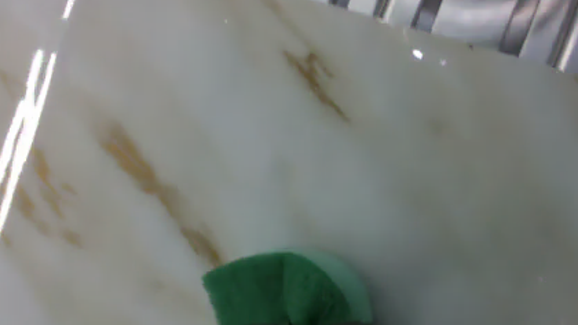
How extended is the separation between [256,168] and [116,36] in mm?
94

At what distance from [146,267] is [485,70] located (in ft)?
0.592

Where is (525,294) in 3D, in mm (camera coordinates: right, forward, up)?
(102, 266, -57)

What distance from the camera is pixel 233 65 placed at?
29.1 cm

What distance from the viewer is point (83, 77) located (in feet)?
1.002

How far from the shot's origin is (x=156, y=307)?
0.297m

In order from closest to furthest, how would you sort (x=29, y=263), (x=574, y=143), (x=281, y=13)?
(x=574, y=143) → (x=281, y=13) → (x=29, y=263)

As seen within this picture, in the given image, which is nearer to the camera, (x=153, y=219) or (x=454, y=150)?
(x=454, y=150)

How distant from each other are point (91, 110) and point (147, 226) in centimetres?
6.2

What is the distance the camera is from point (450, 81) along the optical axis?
0.896 ft

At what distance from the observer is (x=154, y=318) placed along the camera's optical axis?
29.7 cm

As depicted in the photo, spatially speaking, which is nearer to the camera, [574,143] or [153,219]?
[574,143]

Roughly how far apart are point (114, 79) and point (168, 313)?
11.4 centimetres

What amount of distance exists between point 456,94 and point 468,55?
0.018 m

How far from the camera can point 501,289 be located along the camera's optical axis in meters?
0.268

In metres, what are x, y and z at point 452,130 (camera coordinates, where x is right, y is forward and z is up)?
(0.072, 0.273, 0.014)

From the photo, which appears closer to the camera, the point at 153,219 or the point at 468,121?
the point at 468,121

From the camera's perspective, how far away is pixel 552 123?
0.265m

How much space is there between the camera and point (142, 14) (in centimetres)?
30.0

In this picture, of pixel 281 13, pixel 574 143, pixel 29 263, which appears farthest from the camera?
pixel 29 263

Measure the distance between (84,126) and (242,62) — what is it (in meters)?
0.083

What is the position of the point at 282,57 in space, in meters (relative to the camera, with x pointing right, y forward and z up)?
(-0.003, 0.287, 0.049)

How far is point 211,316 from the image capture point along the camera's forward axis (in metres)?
0.292
